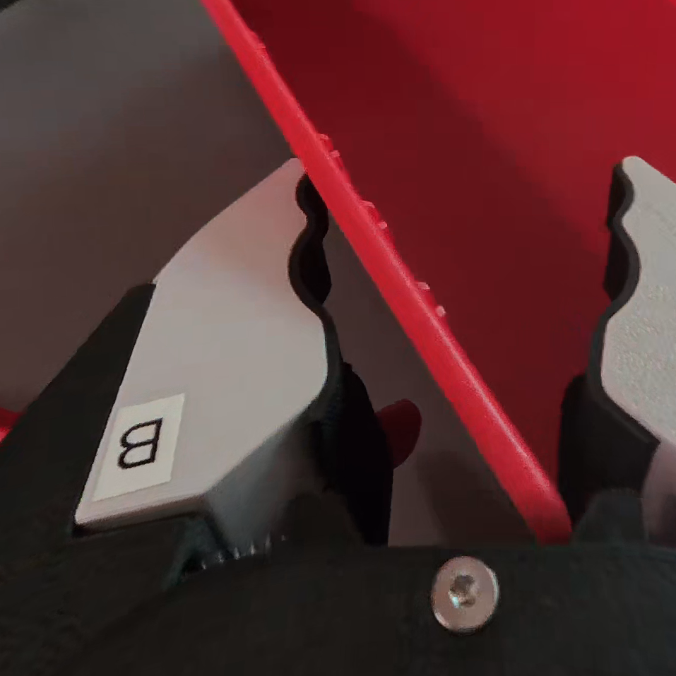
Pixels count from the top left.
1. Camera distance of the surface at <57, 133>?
Somewhere near 27.6 cm.
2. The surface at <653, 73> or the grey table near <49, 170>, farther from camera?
That's the grey table near <49, 170>.
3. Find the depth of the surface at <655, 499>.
About 6.7 cm.
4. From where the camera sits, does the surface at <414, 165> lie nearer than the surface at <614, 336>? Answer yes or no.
no
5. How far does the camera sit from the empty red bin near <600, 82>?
Maybe 20.7 cm.
